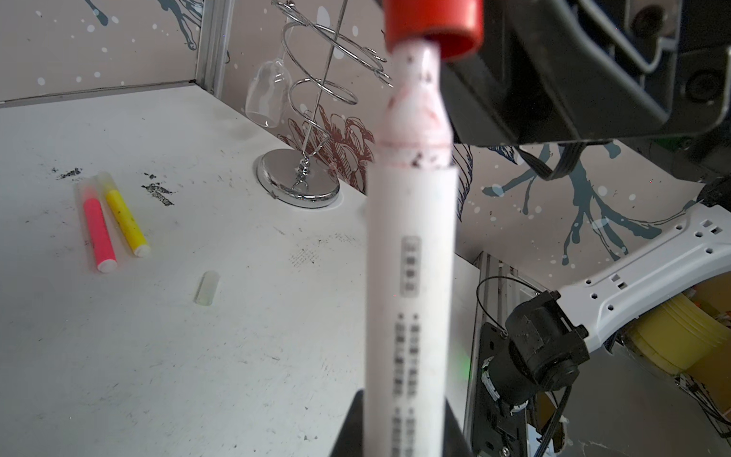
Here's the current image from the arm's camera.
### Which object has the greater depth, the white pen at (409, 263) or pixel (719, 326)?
pixel (719, 326)

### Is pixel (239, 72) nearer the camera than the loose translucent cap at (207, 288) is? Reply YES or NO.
NO

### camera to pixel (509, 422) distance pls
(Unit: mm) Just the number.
393

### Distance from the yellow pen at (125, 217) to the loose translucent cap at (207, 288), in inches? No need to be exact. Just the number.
5

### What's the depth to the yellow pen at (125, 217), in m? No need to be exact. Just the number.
0.40

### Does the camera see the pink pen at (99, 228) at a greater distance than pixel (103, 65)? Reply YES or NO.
NO

